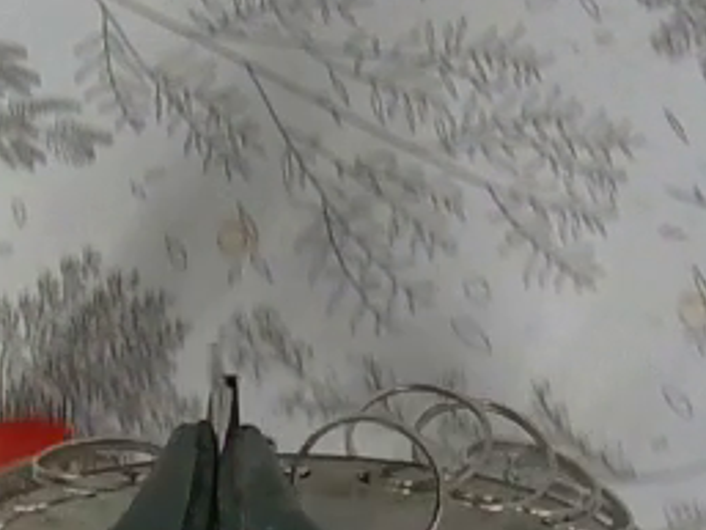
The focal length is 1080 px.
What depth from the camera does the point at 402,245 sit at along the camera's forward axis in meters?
0.271

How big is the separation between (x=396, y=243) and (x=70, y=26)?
96 mm

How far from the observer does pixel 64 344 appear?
0.854ft

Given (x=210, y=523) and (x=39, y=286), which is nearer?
(x=210, y=523)

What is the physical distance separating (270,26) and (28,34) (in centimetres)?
5.9

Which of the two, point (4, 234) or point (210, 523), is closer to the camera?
point (210, 523)

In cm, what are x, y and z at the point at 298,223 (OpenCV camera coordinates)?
(-1.4, -1.0, 26.7)

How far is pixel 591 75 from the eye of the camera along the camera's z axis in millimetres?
277

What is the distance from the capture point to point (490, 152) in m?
0.273

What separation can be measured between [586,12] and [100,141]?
4.88 inches

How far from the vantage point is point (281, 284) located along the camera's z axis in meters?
0.267

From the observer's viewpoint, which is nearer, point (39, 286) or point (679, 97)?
point (39, 286)

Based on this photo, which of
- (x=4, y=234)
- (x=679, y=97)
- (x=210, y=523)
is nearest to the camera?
(x=210, y=523)

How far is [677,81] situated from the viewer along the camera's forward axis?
0.279 m

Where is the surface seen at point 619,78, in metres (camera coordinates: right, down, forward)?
(0.065, -0.046, 0.277)

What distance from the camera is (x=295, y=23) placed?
266 millimetres

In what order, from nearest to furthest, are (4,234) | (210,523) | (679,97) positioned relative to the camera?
(210,523)
(4,234)
(679,97)

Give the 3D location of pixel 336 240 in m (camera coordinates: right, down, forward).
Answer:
(-0.005, -0.006, 0.269)

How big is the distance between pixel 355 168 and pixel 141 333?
0.067 m

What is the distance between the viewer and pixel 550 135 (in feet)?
0.904

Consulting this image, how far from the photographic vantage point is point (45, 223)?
259 mm

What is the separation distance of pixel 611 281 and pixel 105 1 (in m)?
0.143

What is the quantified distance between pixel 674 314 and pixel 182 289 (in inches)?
4.87
